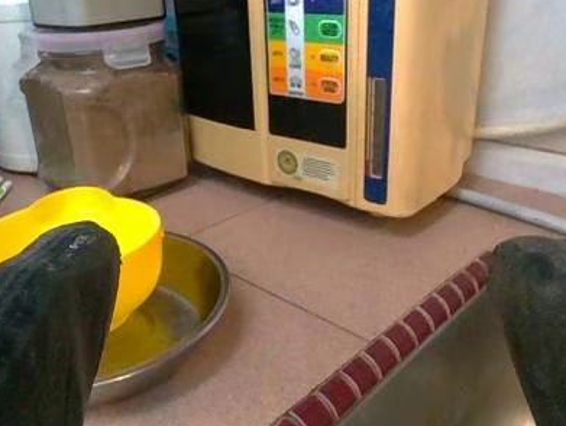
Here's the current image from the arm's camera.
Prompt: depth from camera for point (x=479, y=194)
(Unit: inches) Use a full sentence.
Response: From the viewpoint of this photo, point (x=479, y=194) is 18.8 inches away.

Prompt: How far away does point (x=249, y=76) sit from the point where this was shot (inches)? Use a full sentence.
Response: The range from the camera to point (x=249, y=76) is 17.8 inches.

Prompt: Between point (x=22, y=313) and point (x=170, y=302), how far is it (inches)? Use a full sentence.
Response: Going straight from point (x=170, y=302) to point (x=22, y=313) covers 11.4 inches.

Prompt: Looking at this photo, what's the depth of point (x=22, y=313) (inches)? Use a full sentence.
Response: Measured from the camera, point (x=22, y=313) is 2.7 inches away.

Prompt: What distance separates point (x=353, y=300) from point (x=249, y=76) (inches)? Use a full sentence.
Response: Measured point to point, point (x=353, y=300) and point (x=249, y=76) are 7.7 inches apart.

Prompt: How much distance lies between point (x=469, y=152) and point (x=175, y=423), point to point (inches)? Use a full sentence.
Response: The distance from point (x=469, y=152) to point (x=175, y=423) is 13.3 inches.

